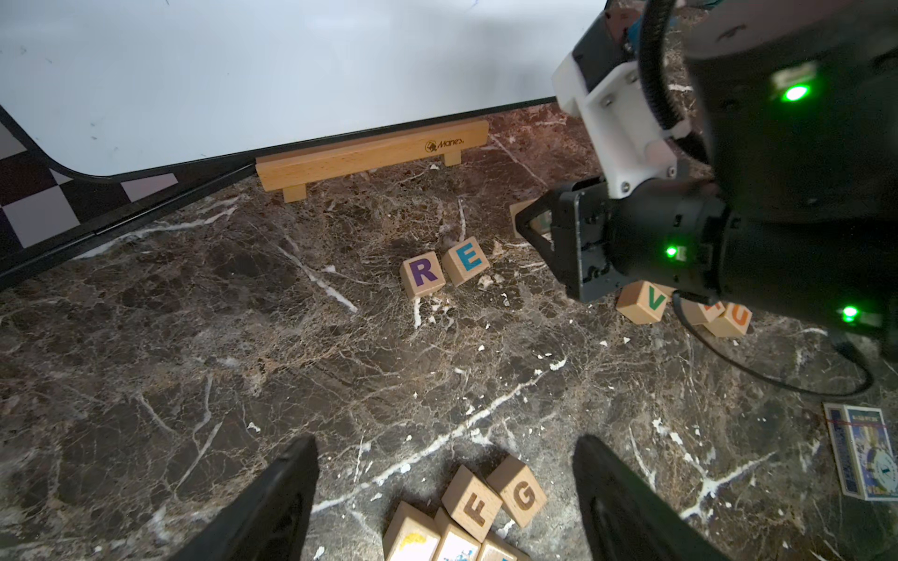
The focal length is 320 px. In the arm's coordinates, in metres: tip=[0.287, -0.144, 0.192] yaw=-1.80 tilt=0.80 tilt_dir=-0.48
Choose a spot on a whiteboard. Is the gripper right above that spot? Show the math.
Whiteboard: pixel (138, 84)
Spot straight below the gripper: (388, 403)
Offset right in the image ≈ -0.159 m
Offset up in the image ≈ 0.170 m
Image right, in the arm's axes = (cos(yaw), sin(yaw)) = (cos(-1.80), sin(-1.80)) = (-0.227, -0.974)
Image up, in the arm's axes = (-sin(yaw), cos(yaw)) = (0.974, -0.227)
Move = offset right * image right + offset up * image up = -0.159 * (-0.227, -0.974) + 0.170 * (0.974, -0.227) = (0.202, 0.116) m
Target = tip + move = (0.287, -0.144) + (0.202, 0.116) = (0.489, -0.028) m
Length of the move = sqrt(0.202^2 + 0.116^2) = 0.233 m
Lined up (within 0.02 m)? 0.233 >= 0.02, so no
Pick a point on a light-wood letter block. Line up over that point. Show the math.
Light-wood letter block: pixel (472, 503)
Spot straight below the gripper: (388, 403)
Offset right in the image ≈ 0.062 m
Offset up in the image ≈ -0.064 m
Image right, in the arm's axes = (cos(yaw), sin(yaw)) = (cos(-1.80), sin(-1.80)) = (-0.227, -0.974)
Image up, in the arm's axes = (-sin(yaw), cos(yaw)) = (0.974, -0.227)
Move = offset right * image right + offset up * image up = 0.062 * (-0.227, -0.974) + (-0.064) * (0.974, -0.227) = (-0.076, -0.046) m
Target = tip + move = (0.287, -0.144) + (-0.076, -0.046) = (0.211, -0.190) m
Length of the move = sqrt((-0.076)^2 + (-0.046)^2) = 0.089 m
Lined up before moving (within 0.02 m)? 0.089 >= 0.02, so no
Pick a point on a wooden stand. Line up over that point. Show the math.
Wooden stand: pixel (288, 170)
Spot straight below the gripper: (388, 403)
Offset right in the image ≈ -0.084 m
Offset up in the image ≈ 0.155 m
Image right, in the arm's axes = (cos(yaw), sin(yaw)) = (cos(-1.80), sin(-1.80)) = (-0.227, -0.974)
Image up, in the arm's axes = (-sin(yaw), cos(yaw)) = (0.974, -0.227)
Move = offset right * image right + offset up * image up = -0.084 * (-0.227, -0.974) + 0.155 * (0.974, -0.227) = (0.170, 0.047) m
Target = tip + move = (0.287, -0.144) + (0.170, 0.047) = (0.457, -0.097) m
Length of the move = sqrt(0.170^2 + 0.047^2) = 0.176 m
Lined up before moving (within 0.02 m)? 0.176 >= 0.02, so no
